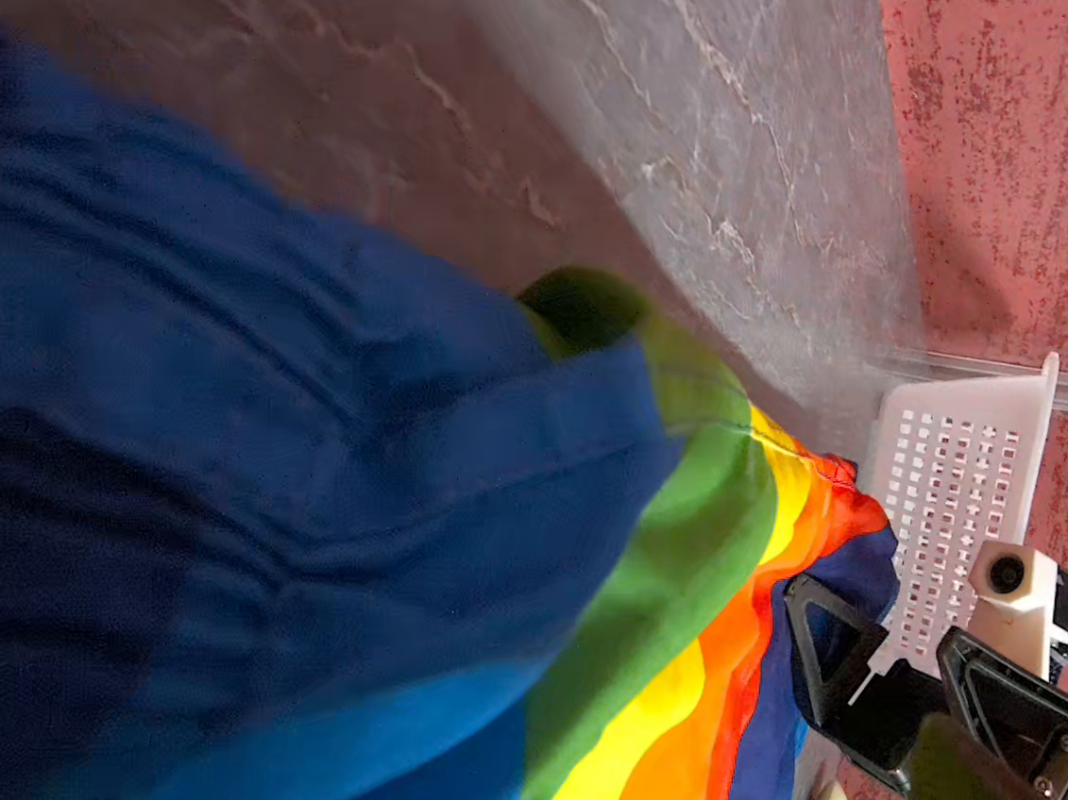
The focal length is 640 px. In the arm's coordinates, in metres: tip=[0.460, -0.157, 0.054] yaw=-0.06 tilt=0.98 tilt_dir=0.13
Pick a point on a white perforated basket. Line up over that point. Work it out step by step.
White perforated basket: pixel (948, 471)
Spot straight below the gripper: (396, 645)
Offset right in the image ~ 0.428 m
Offset up in the image ~ -0.111 m (as if seen from straight overhead; perspective puts the point's pixel above the landing spot)
Image right, in the arm's axes = (cos(yaw), sin(yaw)) = (cos(-0.06), sin(-0.06)) = (0.998, -0.060)
Image up, in the arm's axes = (-sin(yaw), cos(yaw)) = (0.060, 0.998)
Move = offset right * image right + offset up * image up = 0.428 * (0.998, -0.060) + (-0.111) * (0.060, 0.998) = (0.420, -0.136) m
New position = tip + move = (0.460, -0.157) + (0.420, -0.136) = (0.880, -0.293) m
Distance to move = sqrt(0.420**2 + (-0.136)**2) = 0.441 m
Already lined up (within 0.02 m)? 0.441 >= 0.02, so no
